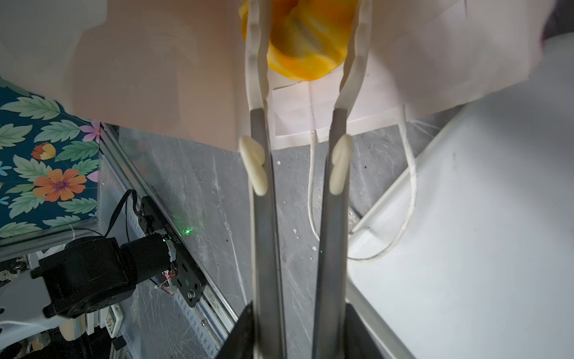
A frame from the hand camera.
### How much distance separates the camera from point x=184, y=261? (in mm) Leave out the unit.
390

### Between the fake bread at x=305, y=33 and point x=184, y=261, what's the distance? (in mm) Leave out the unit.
371

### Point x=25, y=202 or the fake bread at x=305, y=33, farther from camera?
point x=25, y=202

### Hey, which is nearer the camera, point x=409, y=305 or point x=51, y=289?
point x=409, y=305

